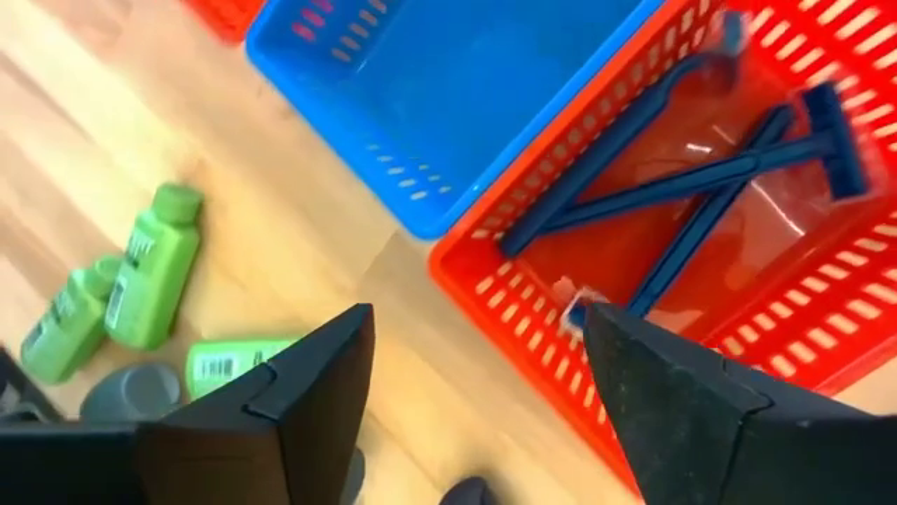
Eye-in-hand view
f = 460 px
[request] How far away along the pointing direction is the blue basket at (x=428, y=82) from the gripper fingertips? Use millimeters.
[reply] 132 millimeters.
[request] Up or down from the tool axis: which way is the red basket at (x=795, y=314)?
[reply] Down.
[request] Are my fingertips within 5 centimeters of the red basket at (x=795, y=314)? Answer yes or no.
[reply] No.
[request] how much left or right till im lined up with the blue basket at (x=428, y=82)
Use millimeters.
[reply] Left 19 millimeters.
